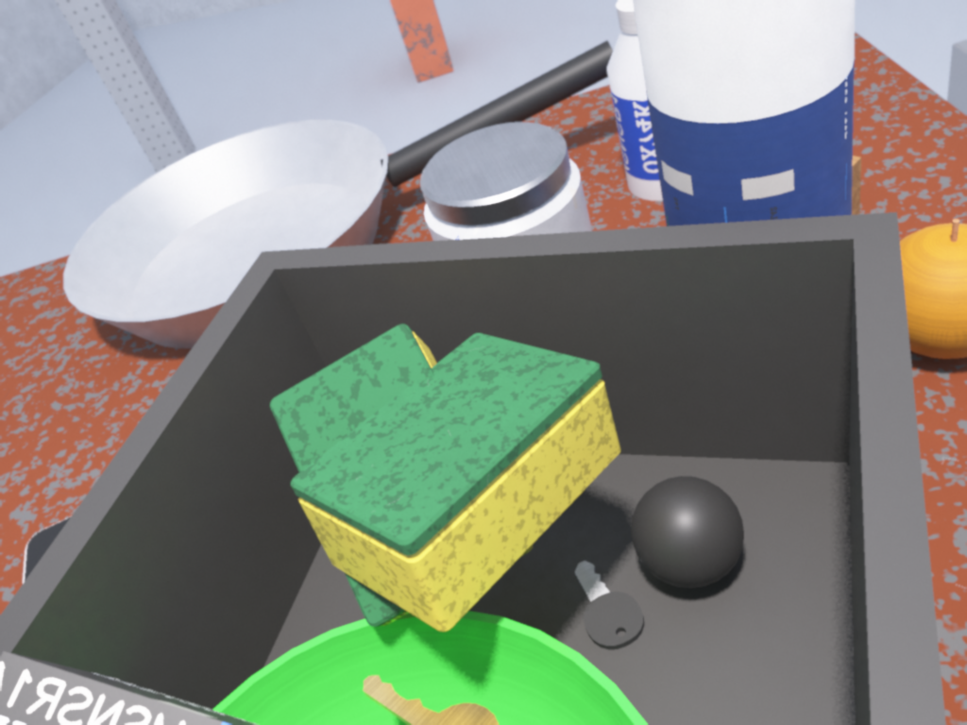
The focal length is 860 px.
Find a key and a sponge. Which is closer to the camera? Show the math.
Key: pixel (608, 612), depth ≈ 33.9 cm
Sponge: pixel (460, 474), depth ≈ 25.5 cm
Compare the depths: 25.5 < 33.9
Closer to the camera: sponge
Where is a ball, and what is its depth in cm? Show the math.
Pixel: (687, 531)
Opposite edges: (631, 531), (743, 531)
Apparent span = 743 - 631 = 112 px
True span ≈ 4.1 cm
Distance from the camera = focal length · true span / apparent span = 860 · 4.1 / 112 = 31.5 cm
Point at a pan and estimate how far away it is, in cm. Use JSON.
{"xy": [263, 207], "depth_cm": 68.0}
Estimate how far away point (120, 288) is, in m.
0.63
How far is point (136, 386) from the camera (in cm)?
55.2
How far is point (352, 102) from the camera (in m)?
2.64
